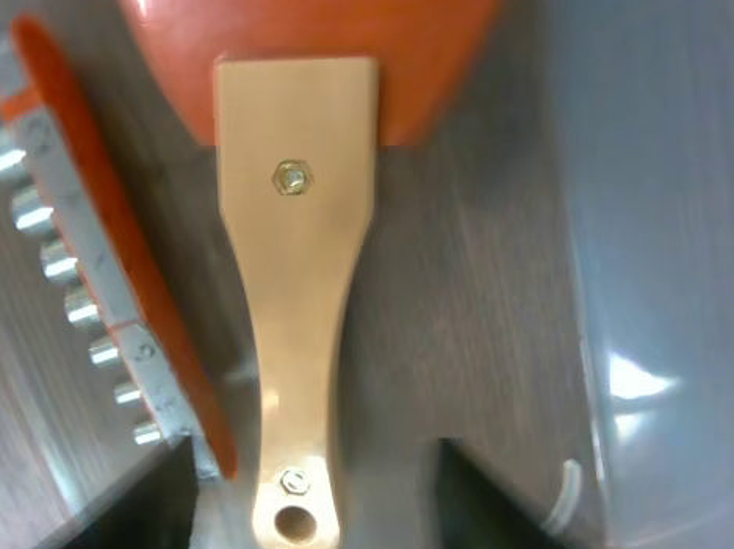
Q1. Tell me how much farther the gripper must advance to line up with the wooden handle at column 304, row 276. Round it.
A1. 3cm

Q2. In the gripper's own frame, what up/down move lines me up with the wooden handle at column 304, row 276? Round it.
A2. 2cm up

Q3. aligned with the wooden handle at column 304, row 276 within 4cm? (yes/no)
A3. Yes

